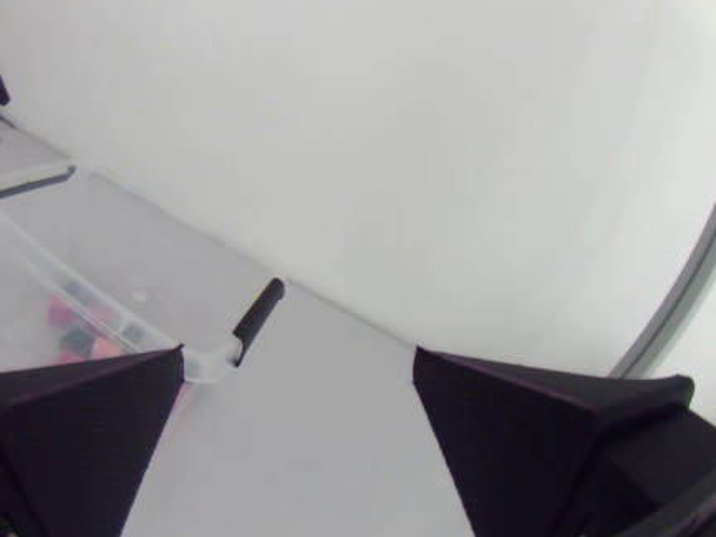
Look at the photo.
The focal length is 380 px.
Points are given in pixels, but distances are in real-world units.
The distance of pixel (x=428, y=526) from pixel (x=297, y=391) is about 10.0 in.
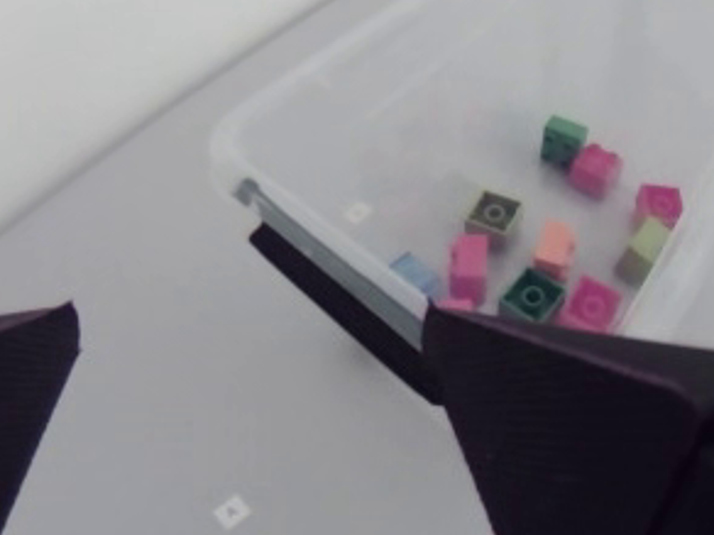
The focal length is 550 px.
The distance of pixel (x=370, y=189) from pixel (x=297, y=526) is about 7.7 in.
